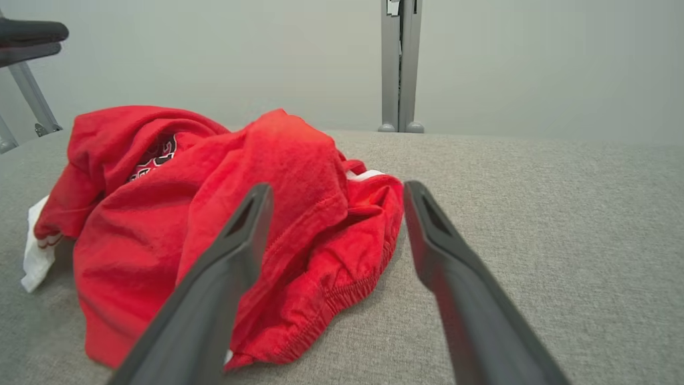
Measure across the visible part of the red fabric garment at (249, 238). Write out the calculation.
Real size ≈ 24.3 cm
Endpoints: (34, 235), (395, 241)
Size in pixels = √((395 − 34)² + (241 − 235)²) = 361 px
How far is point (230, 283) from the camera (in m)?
0.076
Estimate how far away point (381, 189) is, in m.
0.223
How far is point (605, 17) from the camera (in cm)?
45.7
